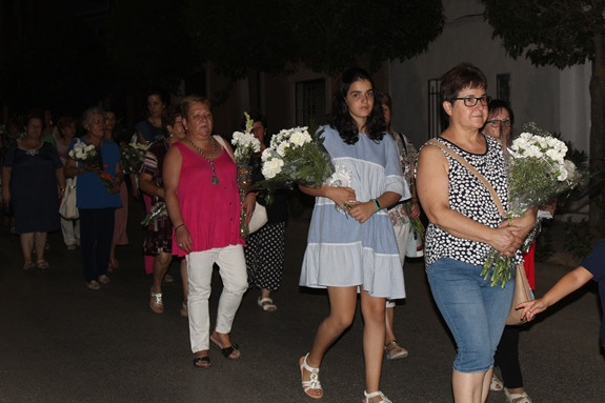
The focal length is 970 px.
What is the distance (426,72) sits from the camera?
2042 cm

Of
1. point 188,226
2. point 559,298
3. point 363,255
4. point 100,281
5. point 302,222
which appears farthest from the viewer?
point 302,222

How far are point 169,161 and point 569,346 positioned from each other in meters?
3.53

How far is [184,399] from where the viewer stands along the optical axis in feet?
21.6

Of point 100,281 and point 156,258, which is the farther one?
point 100,281

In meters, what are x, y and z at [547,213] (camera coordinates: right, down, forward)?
(1.56, 0.07, 6.16)

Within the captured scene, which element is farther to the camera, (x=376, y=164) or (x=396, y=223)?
(x=396, y=223)

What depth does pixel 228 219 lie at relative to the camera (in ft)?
24.5

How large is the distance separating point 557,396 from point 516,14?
6.99 meters

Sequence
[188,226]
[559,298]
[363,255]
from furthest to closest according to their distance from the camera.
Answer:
[188,226]
[363,255]
[559,298]

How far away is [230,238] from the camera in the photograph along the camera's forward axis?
24.5 ft

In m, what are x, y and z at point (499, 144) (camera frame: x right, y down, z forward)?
(1.08, -0.31, 5.31)

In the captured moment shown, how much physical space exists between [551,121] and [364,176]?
11.2 m

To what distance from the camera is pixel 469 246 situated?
4.97 meters

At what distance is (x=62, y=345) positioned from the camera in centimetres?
822

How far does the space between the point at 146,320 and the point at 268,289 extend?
1269 millimetres

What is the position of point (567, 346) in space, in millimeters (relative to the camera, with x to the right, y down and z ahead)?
(2143, 1173, 7825)

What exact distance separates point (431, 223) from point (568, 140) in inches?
466

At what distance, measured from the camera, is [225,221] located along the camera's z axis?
7.44m

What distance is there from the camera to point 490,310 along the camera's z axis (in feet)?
16.8

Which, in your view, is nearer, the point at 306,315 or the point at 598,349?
the point at 598,349

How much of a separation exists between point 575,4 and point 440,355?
610 cm

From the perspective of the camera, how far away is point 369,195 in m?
6.16
